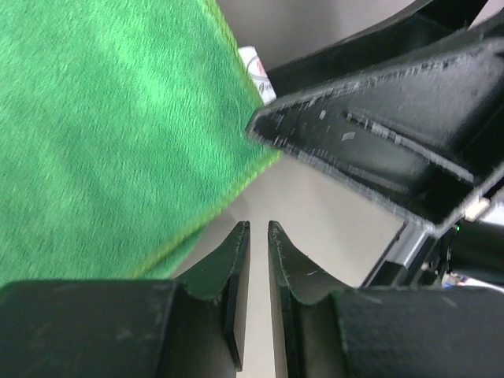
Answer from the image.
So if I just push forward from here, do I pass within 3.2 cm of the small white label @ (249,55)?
Nope.
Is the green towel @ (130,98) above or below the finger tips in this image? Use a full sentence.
In the image, the green towel @ (130,98) is above the finger tips.
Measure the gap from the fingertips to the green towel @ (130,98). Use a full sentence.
Distance from the claw tips to the green towel is estimated at 8.0 cm.
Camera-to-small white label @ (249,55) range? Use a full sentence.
From the lens, the small white label @ (249,55) is about 14.0 cm away.
